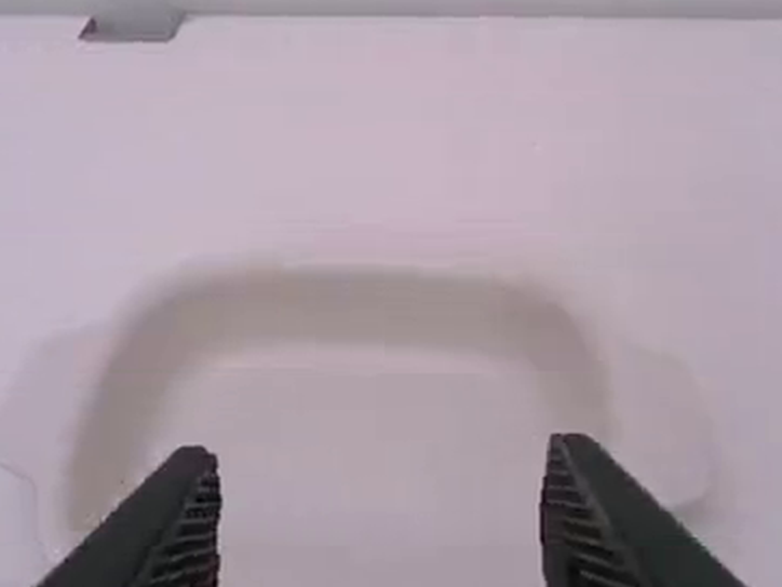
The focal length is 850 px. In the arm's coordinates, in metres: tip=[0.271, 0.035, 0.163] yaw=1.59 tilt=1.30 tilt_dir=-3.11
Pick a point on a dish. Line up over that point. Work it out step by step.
Dish: pixel (355, 447)
Where the gripper would land: below the picture
Offset right in the picture ≈ -0.022 m
Offset up in the picture ≈ 0.124 m
Picture right, in the arm's axes = (cos(yaw), sin(yaw)) = (cos(1.59), sin(1.59)) = (-0.019, 1.000)
Picture up, in the arm's axes = (-sin(yaw), cos(yaw)) = (-1.000, -0.019)
Move = offset right × picture right + offset up × picture up = -0.022 × (-0.019, 1.000) + 0.124 × (-1.000, -0.019) = (-0.124, -0.024) m
Target = tip + move = (0.271, 0.035) + (-0.124, -0.024) = (0.147, 0.011) m
Length of the move = √((-0.124)² + (-0.024)²) = 0.126 m
Already lined up (within 0.02 m)? 0.126 ≥ 0.02, so no
